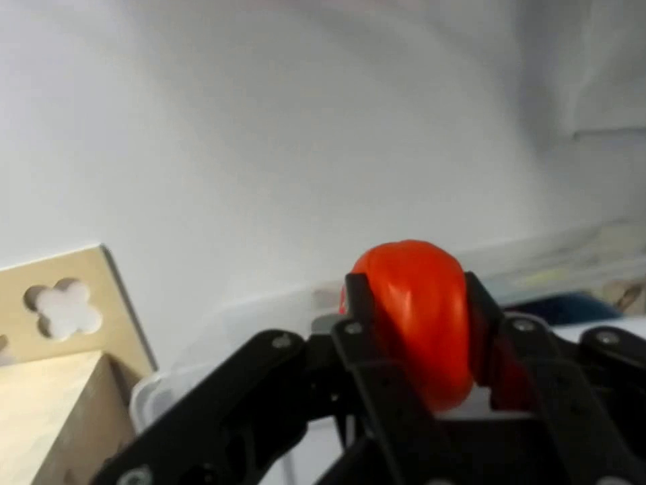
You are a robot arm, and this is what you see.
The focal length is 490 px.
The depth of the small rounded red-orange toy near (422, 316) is 14.3 centimeters.
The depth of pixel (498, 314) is 13.4 centimeters.
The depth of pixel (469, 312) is 14.7 centimeters.
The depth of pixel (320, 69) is 27.8 centimeters.
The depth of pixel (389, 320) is 14.5 centimeters.
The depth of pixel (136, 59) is 26.6 centimeters.
